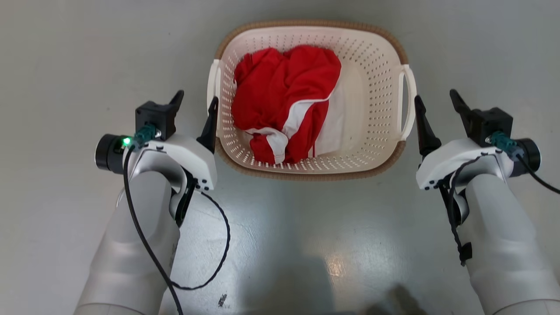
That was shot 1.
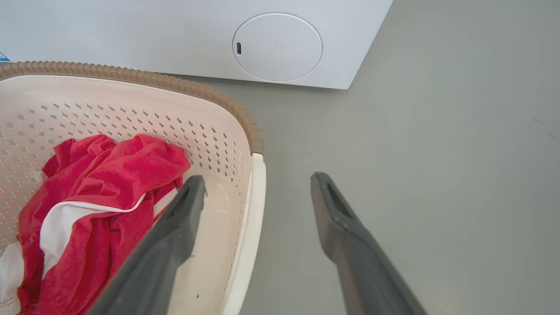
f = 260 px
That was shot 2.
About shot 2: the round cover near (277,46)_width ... 10.0 cm
